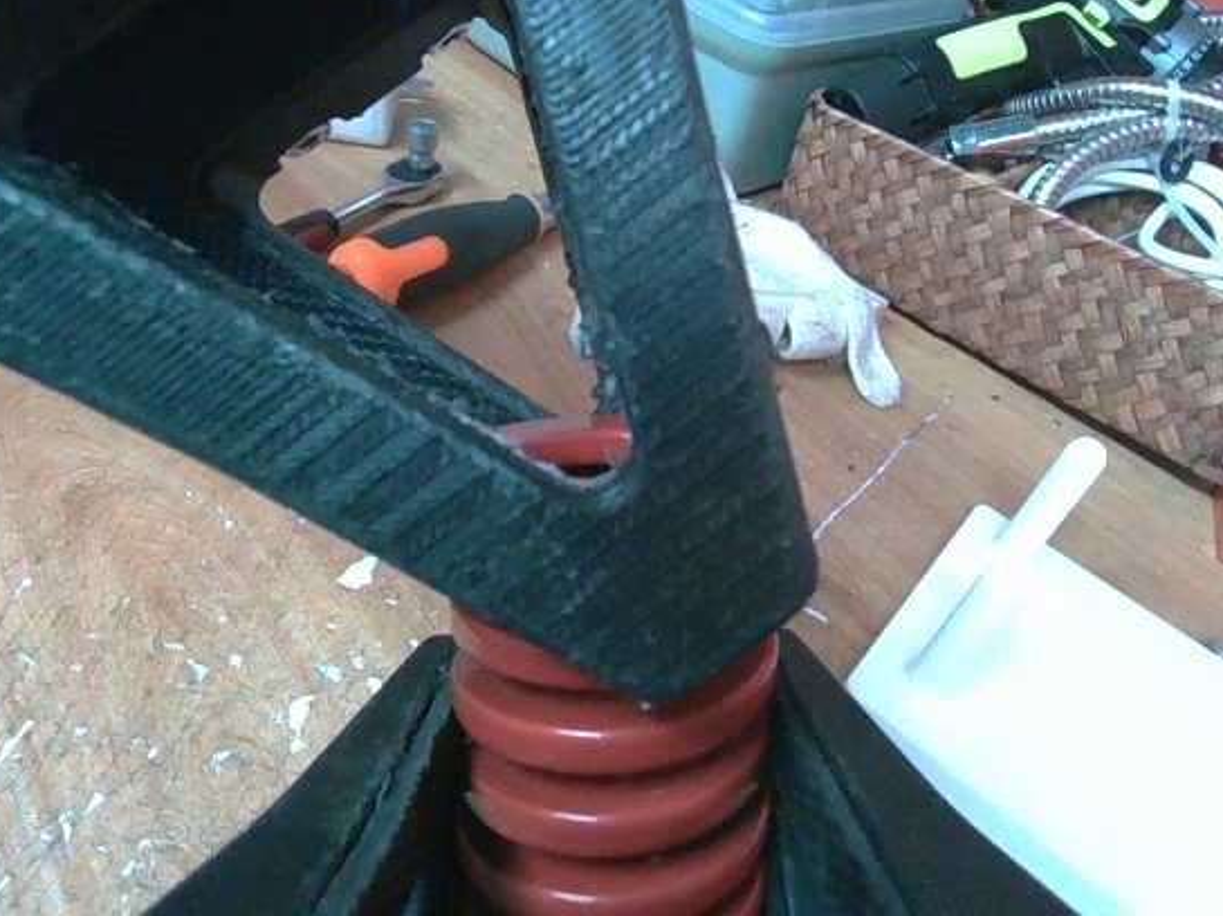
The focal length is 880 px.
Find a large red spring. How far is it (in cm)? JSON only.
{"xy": [611, 804], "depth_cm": 7.0}
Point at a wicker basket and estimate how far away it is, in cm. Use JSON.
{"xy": [1150, 353], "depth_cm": 38.8}
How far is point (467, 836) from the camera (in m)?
0.076
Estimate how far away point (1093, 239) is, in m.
0.389
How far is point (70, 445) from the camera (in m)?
0.303
